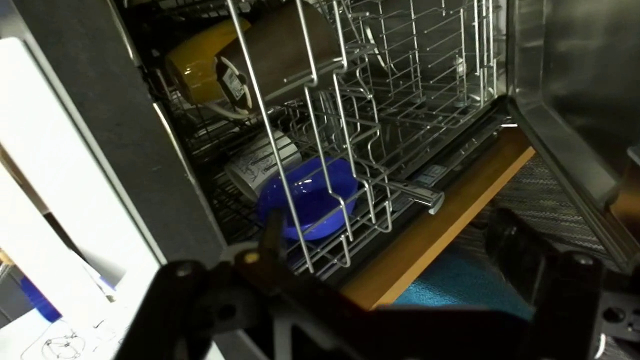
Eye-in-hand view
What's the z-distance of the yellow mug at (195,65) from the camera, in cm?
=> roughly 42.5 cm
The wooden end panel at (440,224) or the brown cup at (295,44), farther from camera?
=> the wooden end panel
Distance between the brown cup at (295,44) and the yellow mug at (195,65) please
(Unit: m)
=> roughly 0.147 m
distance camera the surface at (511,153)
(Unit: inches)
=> roughly 25.5 in
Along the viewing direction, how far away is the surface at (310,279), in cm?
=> roughly 9.5 cm
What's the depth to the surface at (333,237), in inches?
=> roughly 18.1 in
